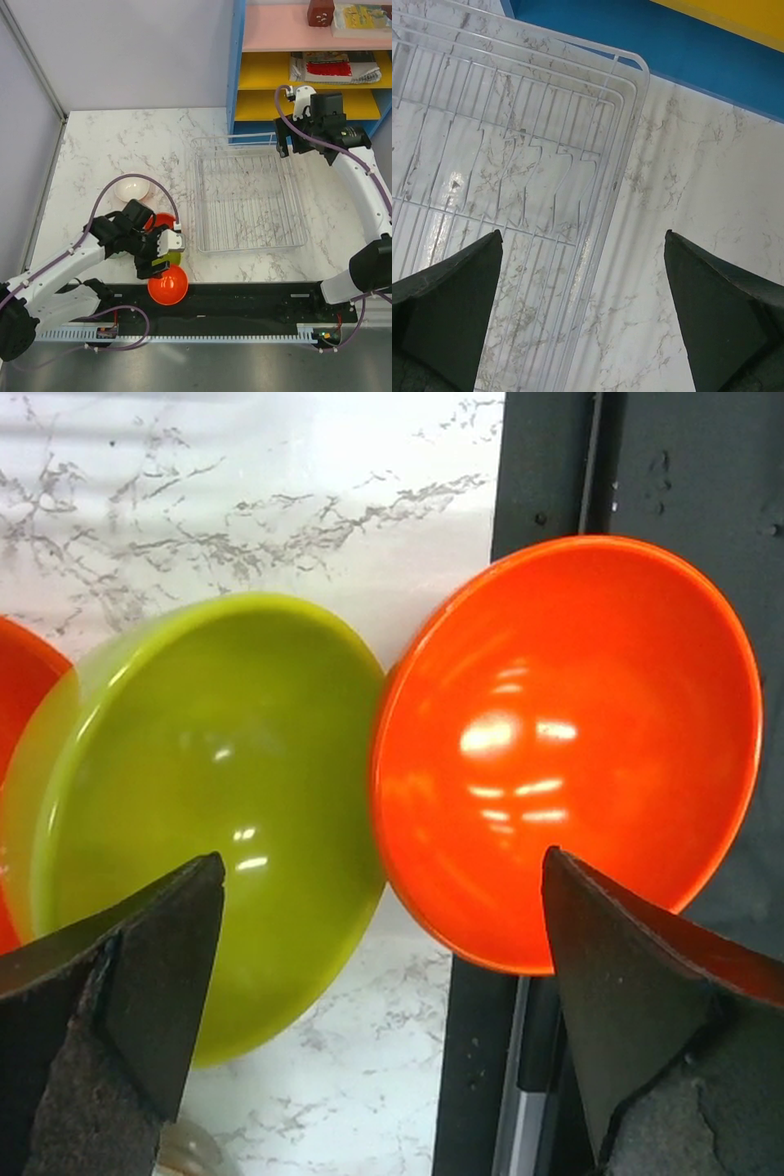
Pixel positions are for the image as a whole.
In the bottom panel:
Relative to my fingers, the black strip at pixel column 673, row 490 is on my right.
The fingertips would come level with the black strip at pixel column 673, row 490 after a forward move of 11.4 centimetres.
